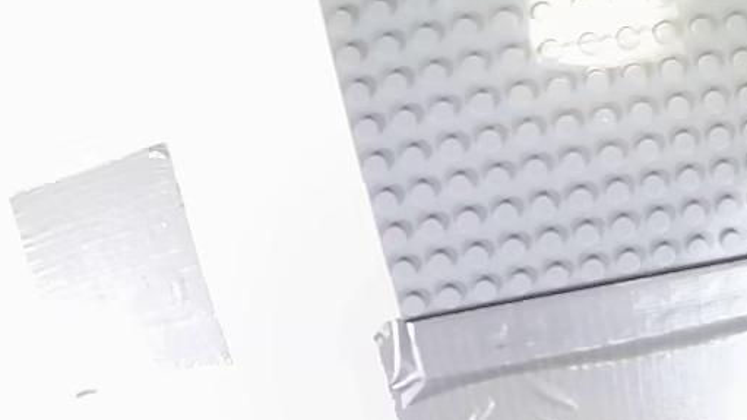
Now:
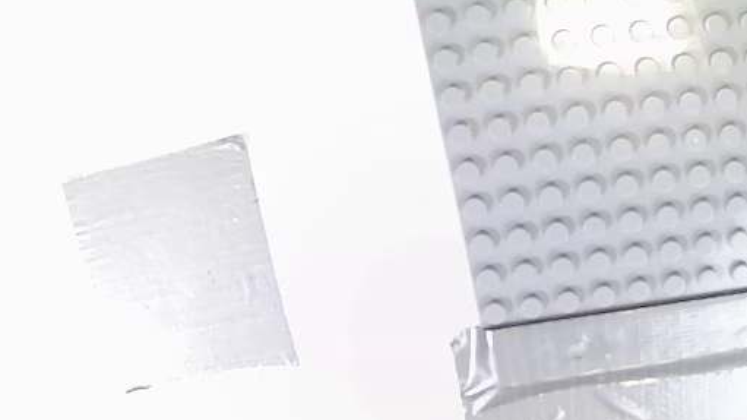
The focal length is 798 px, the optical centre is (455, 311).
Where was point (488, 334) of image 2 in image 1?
[409, 326]
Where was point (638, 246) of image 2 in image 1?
[553, 231]
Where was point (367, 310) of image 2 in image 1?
[291, 307]
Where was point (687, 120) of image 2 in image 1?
[596, 100]
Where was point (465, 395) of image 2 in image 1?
[393, 388]
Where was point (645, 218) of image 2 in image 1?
[557, 202]
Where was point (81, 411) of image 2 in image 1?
[39, 416]
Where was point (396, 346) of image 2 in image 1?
[322, 341]
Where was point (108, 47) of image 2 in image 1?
[42, 67]
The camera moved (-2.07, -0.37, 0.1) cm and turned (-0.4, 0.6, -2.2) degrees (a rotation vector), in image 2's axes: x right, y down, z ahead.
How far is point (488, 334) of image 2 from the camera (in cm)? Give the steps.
In image 1: (409, 326)
Lens distortion: small
Corrected for the turn = (409, 326) rotated by (0.4, -0.6, 2.2) degrees = (400, 318)
Disparity in x = 400 - 488 = -88 px
Pixels from centre = 400 - 455 = -55 px
Depth = (focal length × move right - pixels from centre × move ahead) / disparity = (798 × (-2.07) - (-55) × 0.1) / (-88) = (-1651.86 - (-5.5)) / (-88) = -1646.36 / (-88) = 18.7 cm
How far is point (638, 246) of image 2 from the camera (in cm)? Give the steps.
In image 1: (553, 231)
Lens distortion: small
Corrected for the turn = (553, 231) rotated by (0.4, -0.6, 2.2) degrees = (548, 229)
Disparity in x = 548 - 638 = -90 px
Pixels from centre = 548 - 455 = 93 px
Depth = (focal length × move right - pixels from centre × move ahead) / disparity = (798 × (-2.07) - 93 × 0.1) / (-90) = (-1651.86 - 9.3) / (-90) = -1661.16 / (-90) = 18.5 cm
